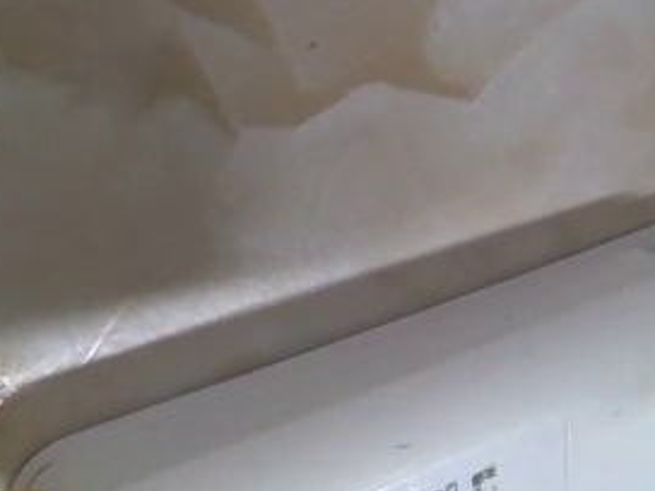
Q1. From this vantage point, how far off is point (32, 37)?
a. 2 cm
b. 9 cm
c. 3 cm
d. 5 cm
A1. b

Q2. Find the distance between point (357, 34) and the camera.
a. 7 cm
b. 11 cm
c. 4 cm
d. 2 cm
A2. b

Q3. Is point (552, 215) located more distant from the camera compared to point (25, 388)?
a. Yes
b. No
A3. a

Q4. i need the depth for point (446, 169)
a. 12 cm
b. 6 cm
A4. a

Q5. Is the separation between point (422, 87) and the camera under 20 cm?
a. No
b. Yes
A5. b

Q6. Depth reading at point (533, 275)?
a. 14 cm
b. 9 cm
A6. a

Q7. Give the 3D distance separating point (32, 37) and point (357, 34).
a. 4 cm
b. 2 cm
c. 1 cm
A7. a

